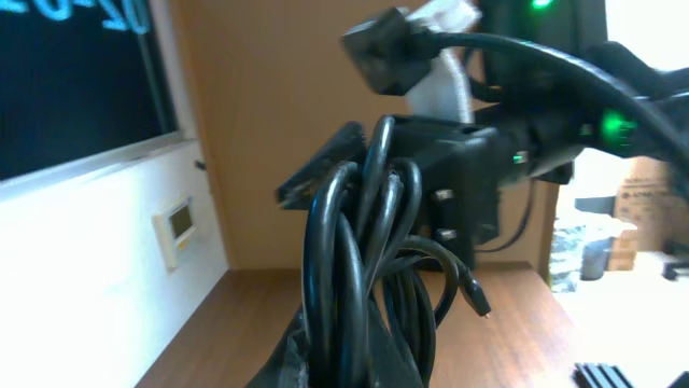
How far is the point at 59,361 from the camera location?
48.1 centimetres

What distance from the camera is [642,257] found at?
233.0 centimetres

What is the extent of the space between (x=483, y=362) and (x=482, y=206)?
0.524 m

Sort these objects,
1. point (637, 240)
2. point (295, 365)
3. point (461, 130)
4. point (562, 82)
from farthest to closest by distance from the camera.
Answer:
point (637, 240) → point (562, 82) → point (461, 130) → point (295, 365)

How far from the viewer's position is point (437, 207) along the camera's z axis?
0.173 metres

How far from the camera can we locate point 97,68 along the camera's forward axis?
0.639m

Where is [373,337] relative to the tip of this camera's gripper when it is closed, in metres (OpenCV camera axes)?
(0.007, -0.004, -0.024)

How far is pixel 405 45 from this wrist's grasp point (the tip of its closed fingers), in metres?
0.149

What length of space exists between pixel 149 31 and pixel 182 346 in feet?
2.273

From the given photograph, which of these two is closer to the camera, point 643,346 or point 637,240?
point 643,346

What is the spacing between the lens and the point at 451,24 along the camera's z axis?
195 mm

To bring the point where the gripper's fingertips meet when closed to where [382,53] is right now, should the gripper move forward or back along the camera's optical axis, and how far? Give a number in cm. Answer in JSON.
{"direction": "forward", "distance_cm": 9.4}

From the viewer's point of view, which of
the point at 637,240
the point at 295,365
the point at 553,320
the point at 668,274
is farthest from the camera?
the point at 637,240

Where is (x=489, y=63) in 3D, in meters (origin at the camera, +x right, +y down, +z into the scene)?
(0.094, -0.086, 0.228)

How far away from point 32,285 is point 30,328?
54 mm

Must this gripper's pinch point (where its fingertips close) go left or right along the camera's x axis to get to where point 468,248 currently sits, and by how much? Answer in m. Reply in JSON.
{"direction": "right", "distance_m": 0.063}

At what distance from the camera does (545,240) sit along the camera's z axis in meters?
0.847

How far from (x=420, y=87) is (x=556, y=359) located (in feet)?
1.942

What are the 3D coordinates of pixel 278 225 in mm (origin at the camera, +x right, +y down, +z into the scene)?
(-178, 82, 932)

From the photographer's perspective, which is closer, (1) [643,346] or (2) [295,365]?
(2) [295,365]

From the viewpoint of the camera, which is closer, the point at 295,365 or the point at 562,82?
the point at 295,365

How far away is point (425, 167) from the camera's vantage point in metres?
0.167

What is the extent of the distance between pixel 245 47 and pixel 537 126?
73.0 cm

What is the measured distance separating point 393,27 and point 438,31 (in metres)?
0.026

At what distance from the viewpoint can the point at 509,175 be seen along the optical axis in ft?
0.726

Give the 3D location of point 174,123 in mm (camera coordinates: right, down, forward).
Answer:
(-429, -180, 876)

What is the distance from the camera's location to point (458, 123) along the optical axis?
0.648 feet
